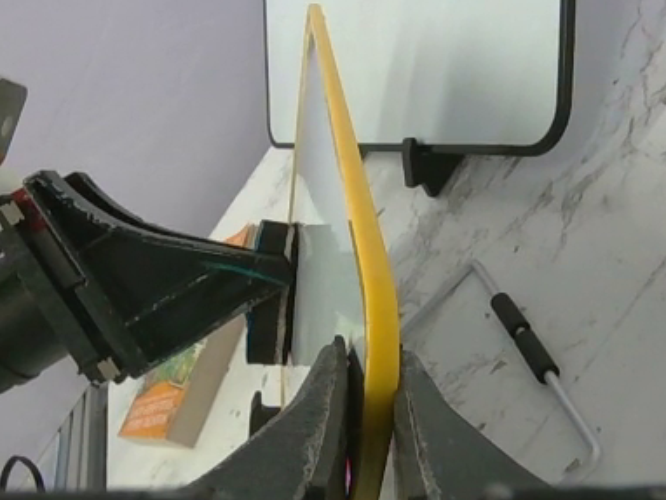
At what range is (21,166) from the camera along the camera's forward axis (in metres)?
0.792

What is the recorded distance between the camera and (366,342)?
120 millimetres

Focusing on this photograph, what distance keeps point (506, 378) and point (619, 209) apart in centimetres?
9.2

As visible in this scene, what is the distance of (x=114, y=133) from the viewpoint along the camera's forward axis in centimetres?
81.1

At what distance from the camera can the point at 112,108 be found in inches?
31.58

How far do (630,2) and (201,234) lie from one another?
614 mm

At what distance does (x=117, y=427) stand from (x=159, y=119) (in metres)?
0.353

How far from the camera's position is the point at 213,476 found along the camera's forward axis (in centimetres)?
8.2

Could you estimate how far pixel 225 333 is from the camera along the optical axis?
57.3cm

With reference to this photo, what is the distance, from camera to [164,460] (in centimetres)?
57.2

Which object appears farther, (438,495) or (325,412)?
(325,412)

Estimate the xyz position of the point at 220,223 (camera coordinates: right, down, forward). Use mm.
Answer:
(-128, -30, 800)

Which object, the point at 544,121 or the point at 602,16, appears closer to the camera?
the point at 544,121

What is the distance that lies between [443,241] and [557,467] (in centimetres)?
17.3

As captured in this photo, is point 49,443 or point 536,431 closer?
point 536,431

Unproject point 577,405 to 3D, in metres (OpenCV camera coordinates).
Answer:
(0.098, 0.062, 0.263)

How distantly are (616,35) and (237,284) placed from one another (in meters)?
0.245

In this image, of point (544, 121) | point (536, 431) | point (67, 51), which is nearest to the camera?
point (536, 431)

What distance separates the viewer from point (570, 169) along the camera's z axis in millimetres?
340

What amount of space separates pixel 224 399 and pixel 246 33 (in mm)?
464

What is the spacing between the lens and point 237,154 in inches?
33.79

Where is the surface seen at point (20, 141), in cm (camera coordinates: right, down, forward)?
(-34.6, -12.0, 78.4)

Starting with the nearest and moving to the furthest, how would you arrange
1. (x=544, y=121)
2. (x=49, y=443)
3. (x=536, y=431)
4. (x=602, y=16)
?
1. (x=536, y=431)
2. (x=544, y=121)
3. (x=602, y=16)
4. (x=49, y=443)
